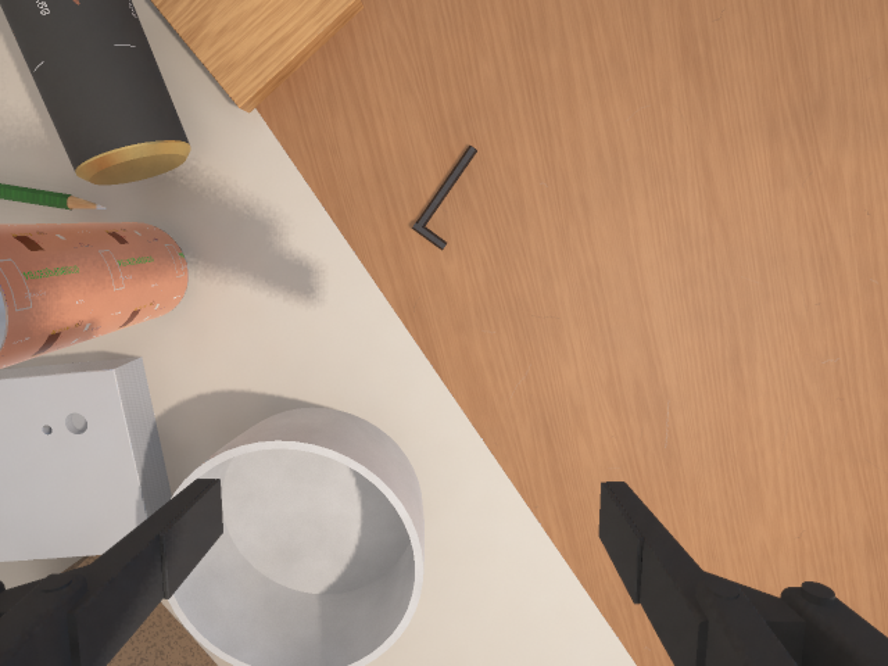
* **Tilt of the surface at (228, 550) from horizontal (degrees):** 82
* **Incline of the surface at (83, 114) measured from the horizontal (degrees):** 0
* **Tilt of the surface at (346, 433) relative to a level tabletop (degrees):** 86
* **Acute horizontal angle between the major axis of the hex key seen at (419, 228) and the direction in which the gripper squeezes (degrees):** 54
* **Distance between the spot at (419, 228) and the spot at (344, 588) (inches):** 9
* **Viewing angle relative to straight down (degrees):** 12
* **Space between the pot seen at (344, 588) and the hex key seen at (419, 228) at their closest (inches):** 4
